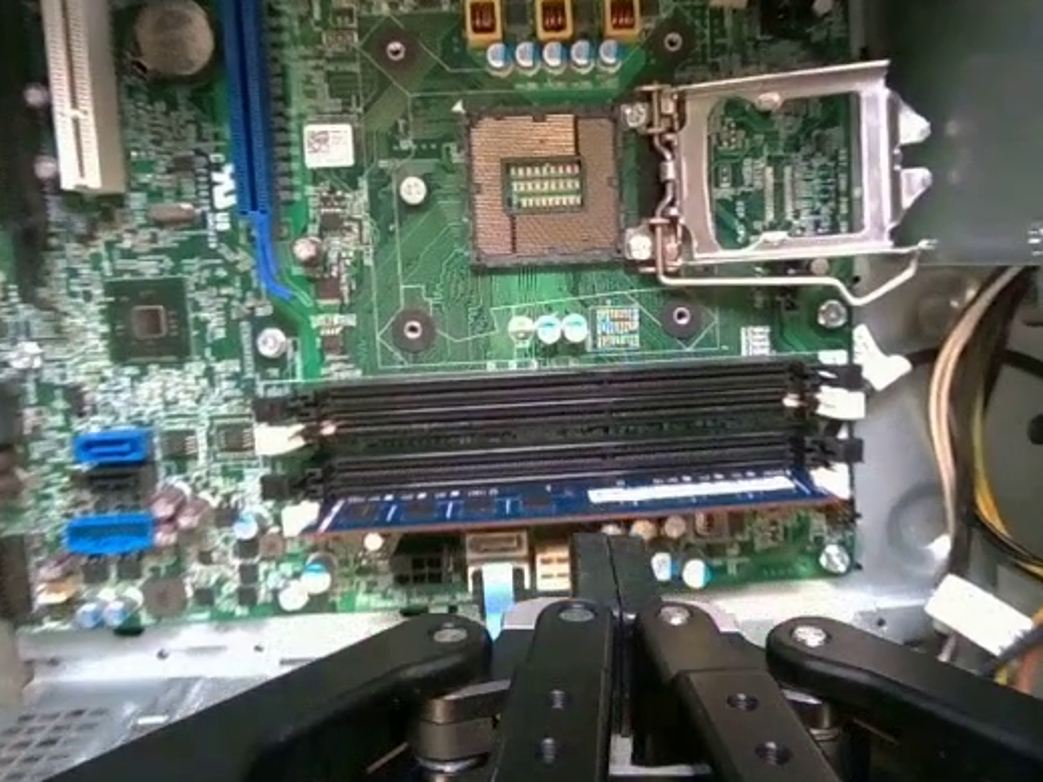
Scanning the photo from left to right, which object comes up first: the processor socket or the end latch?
the processor socket
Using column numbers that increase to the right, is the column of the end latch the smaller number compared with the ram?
no
